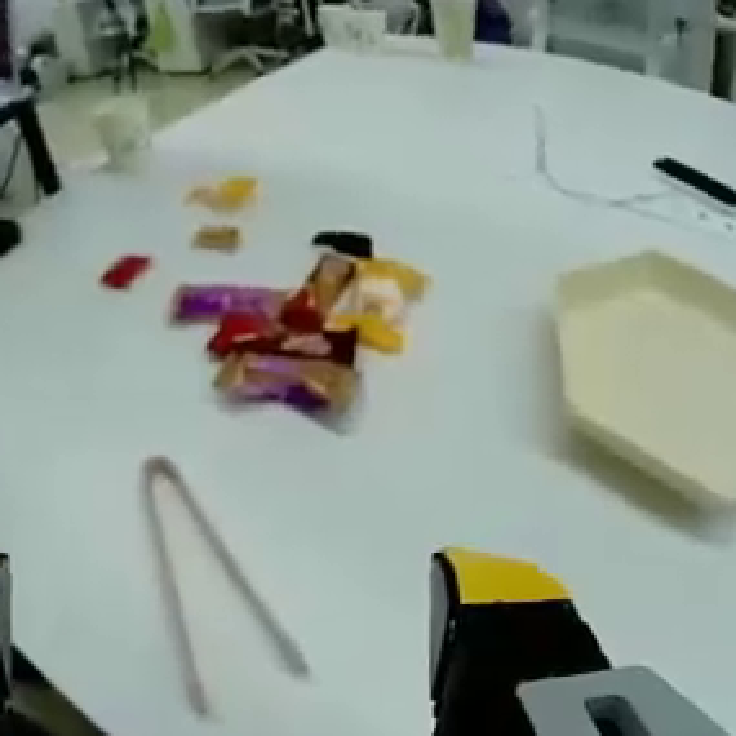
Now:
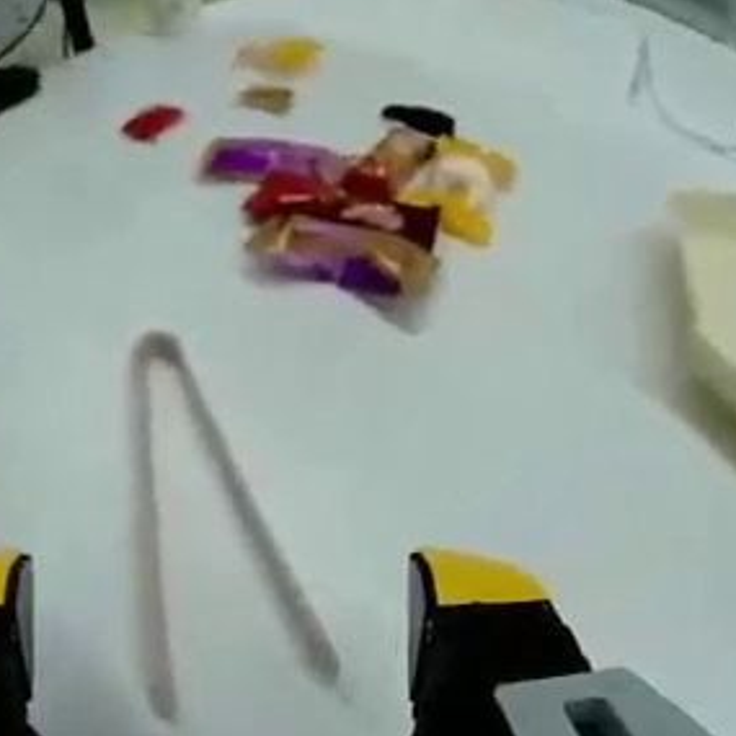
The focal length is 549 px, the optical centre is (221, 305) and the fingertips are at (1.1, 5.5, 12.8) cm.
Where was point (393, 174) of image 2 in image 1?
[321, 303]
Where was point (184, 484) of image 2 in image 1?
[194, 569]
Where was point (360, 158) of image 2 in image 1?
[295, 292]
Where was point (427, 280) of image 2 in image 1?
[350, 393]
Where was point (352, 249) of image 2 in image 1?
[290, 379]
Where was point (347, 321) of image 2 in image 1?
[294, 433]
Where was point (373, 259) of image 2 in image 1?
[306, 385]
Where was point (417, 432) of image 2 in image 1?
[351, 508]
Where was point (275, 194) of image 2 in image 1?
[230, 335]
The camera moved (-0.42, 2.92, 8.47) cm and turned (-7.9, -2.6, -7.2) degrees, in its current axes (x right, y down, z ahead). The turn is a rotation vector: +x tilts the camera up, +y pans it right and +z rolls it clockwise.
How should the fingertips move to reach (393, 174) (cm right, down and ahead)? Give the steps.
In image 1: (321, 303)
Lens distortion: too large to triangulate
Depth ≈ 28.0 cm
Right of the camera ≈ 9.3 cm
Down from the camera ≈ -7.1 cm
Offset = (right, down, depth) - fingertips = (9.3, -7.1, 28.0) - (1.1, 5.5, 12.8) = (8.2, -12.6, 15.2) cm
Between the fingers? no
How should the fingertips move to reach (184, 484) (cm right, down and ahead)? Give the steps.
In image 1: (194, 569)
Lens distortion: too large to triangulate
Depth ≈ 18.2 cm
Right of the camera ≈ -1.3 cm
Down from the camera ≈ 6.2 cm
Offset = (right, down, depth) - fingertips = (-1.3, 6.2, 18.2) - (1.1, 5.5, 12.8) = (-2.4, 0.7, 5.4) cm
Between the fingers? no
